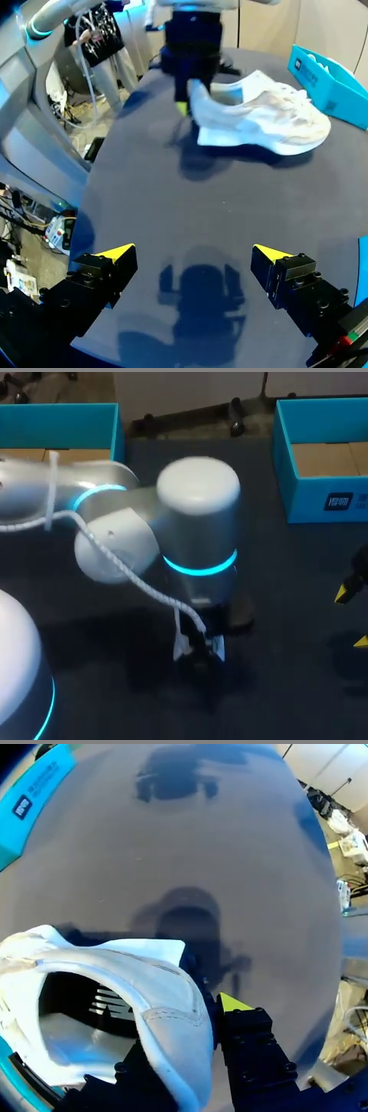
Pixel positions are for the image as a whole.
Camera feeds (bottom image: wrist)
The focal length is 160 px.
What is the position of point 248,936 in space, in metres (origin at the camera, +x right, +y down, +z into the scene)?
(0.075, 0.010, 0.178)

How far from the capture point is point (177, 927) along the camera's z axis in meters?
0.18

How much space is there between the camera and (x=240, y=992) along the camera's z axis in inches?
6.88

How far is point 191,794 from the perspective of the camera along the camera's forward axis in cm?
18.9

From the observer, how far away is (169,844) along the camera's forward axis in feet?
0.60

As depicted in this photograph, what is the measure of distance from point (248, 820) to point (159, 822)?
0.414 ft

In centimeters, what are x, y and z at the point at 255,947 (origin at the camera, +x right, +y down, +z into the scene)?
(8.4, 2.3, 17.7)

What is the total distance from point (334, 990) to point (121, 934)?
0.34 meters

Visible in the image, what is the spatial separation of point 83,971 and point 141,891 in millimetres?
123

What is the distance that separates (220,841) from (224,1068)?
32.3 cm

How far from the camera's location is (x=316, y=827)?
0.19 m

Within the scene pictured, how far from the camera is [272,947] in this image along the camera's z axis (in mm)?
177

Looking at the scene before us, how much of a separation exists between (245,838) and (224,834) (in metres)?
0.03

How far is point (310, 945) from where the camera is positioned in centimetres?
17.6

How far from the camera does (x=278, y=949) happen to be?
17.7 cm

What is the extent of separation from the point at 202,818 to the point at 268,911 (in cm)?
15.4

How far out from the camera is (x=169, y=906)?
0.592 ft

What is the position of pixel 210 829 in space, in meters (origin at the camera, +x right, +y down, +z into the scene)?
(0.031, -0.131, 0.185)
